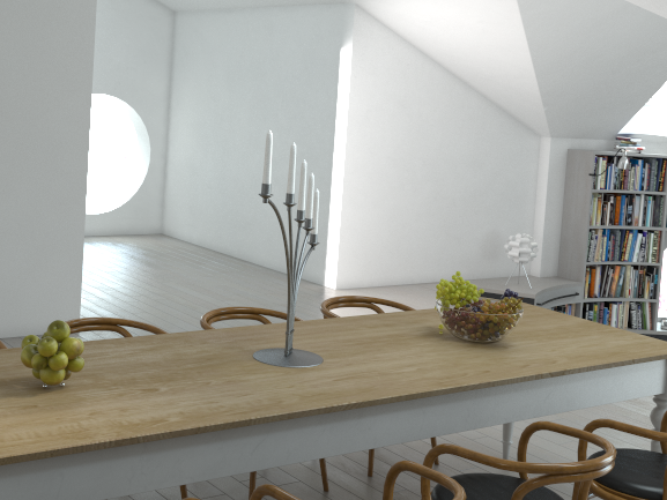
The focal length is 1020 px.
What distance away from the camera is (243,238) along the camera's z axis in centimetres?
1068

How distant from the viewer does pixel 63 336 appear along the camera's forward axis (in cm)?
327

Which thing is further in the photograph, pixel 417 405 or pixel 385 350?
pixel 385 350

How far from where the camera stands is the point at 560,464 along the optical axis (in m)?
3.21

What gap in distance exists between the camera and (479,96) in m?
10.2

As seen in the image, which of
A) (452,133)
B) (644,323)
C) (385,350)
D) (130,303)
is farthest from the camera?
(644,323)

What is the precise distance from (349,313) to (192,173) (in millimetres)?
3682

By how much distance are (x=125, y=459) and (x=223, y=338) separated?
1169mm

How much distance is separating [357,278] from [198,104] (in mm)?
3074

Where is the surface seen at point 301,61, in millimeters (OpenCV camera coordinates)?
(-310, -1813, 9758)

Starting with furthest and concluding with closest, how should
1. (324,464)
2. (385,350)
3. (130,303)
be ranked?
(130,303) → (324,464) → (385,350)

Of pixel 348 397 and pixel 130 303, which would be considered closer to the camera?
pixel 348 397

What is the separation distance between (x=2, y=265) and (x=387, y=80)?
415cm

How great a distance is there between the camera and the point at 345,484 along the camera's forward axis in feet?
16.0

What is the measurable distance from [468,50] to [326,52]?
4.29ft

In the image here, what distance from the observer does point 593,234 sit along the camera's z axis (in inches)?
428

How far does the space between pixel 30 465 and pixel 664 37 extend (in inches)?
306

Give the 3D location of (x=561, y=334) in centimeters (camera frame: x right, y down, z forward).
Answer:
(100, 37, 466)

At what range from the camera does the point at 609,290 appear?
11.1 m

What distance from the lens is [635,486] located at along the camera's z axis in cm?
379

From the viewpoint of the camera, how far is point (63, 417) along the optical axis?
3.03m

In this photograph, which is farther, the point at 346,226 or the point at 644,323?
the point at 644,323

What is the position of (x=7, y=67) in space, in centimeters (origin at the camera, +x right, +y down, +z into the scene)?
(-215, -120, 659)
